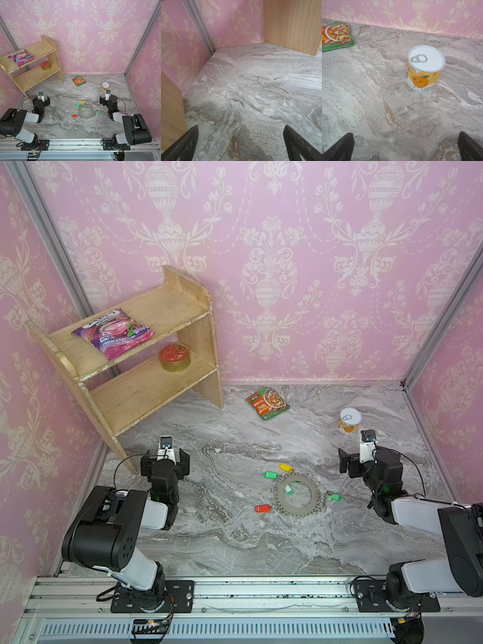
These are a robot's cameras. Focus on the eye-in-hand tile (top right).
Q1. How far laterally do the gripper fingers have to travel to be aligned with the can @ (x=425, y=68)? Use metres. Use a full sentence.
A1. The arm's lateral step to align the jaws with the can @ (x=425, y=68) is 0.040 metres right.

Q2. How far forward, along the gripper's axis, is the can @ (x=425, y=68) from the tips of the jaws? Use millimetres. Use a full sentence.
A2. Measured along the approach axis, the fingertips are short of the can @ (x=425, y=68) by 120 millimetres.

